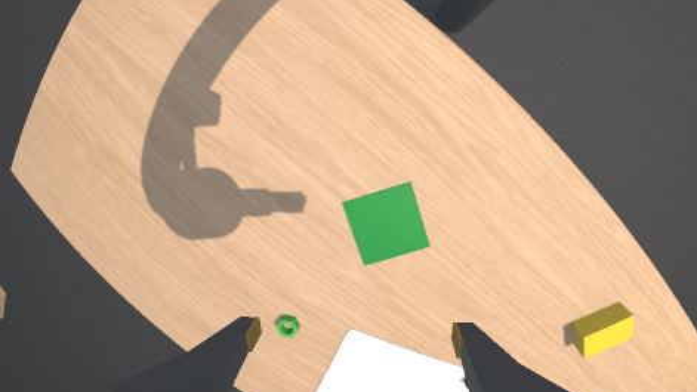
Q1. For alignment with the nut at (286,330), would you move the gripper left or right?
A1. left

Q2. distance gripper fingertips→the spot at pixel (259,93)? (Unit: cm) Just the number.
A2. 32.1

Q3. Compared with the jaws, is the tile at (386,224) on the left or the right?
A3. right

